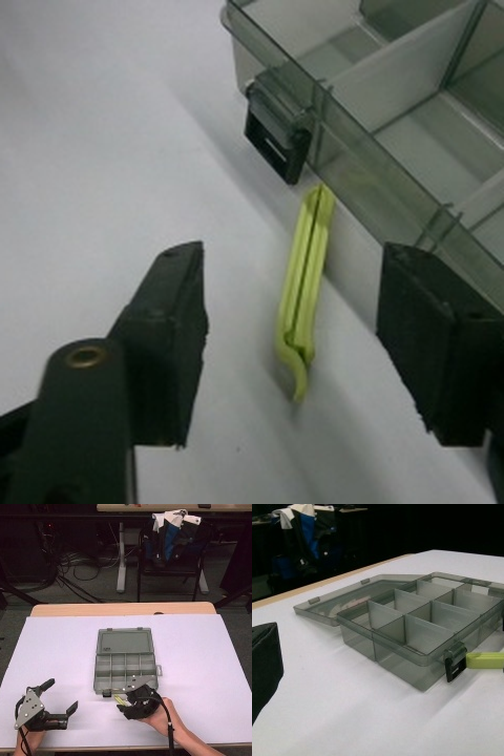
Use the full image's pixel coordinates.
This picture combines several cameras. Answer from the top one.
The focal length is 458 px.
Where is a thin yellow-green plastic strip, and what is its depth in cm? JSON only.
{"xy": [301, 292], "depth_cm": 13.2}
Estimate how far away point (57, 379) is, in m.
0.06
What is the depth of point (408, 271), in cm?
8.3
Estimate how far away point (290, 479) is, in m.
0.12
